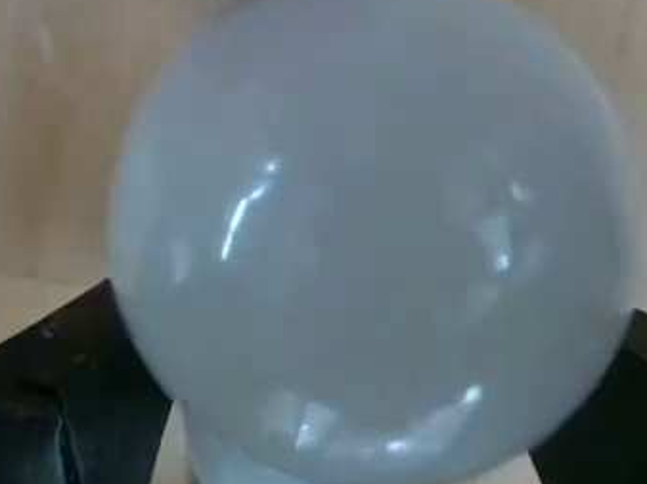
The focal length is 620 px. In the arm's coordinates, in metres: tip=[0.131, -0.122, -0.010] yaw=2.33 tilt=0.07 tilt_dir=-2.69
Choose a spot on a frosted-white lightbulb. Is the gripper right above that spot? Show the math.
Frosted-white lightbulb: at (378, 228)
Spot straight below the gripper: (315, 276)
Gap right in the picture ≈ 0.002 m
Gap up in the picture ≈ 0.023 m
Picture right, in the arm's axes = (cos(yaw), sin(yaw)) = (cos(2.33), sin(2.33)) = (-0.688, 0.725)
Picture up, in the arm's axes = (-sin(yaw), cos(yaw)) = (-0.725, -0.688)
Move = gap right × picture right + gap up × picture up = 0.002 × (-0.688, 0.725) + 0.023 × (-0.725, -0.688) = (-0.018, -0.014) m
Goal = tip + move = (0.131, -0.122) + (-0.018, -0.014) = (0.113, -0.136) m
Distance to move = √((-0.018)² + (-0.014)²) = 0.023 m
Lined up (within 0.02 m)? 0.023 ≥ 0.02, so no
